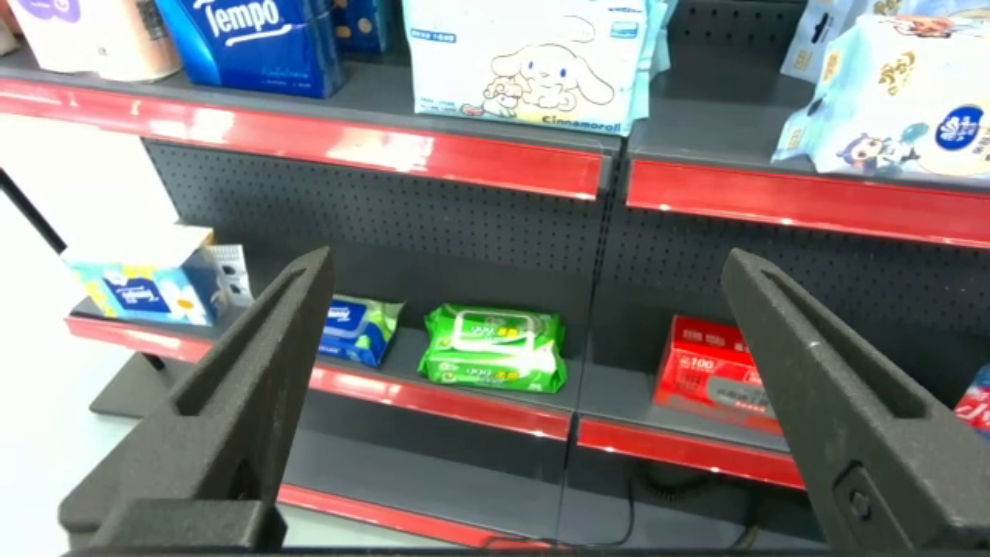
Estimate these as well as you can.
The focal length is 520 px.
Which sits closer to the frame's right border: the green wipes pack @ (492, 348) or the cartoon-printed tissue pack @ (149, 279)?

the green wipes pack

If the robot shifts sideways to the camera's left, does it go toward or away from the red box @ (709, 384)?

away from

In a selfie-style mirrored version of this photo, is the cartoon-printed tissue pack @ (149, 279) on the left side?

no

